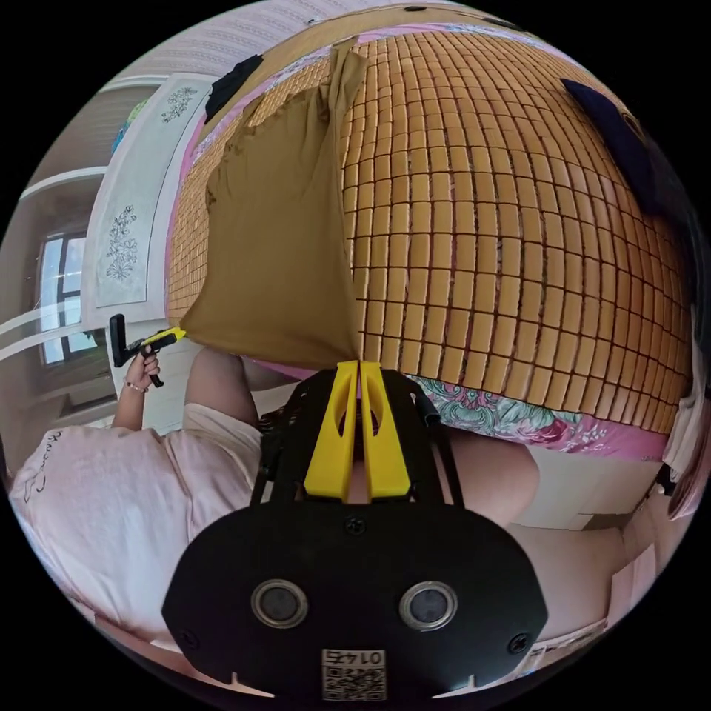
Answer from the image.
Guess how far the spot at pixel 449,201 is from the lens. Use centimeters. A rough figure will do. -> 17 cm
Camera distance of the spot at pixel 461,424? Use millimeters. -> 232 mm
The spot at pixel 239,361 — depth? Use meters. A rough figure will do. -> 0.53 m
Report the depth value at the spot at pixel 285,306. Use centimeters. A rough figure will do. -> 31 cm
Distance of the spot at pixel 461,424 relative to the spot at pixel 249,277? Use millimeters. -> 428 mm
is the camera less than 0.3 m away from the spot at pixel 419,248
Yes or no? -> Yes
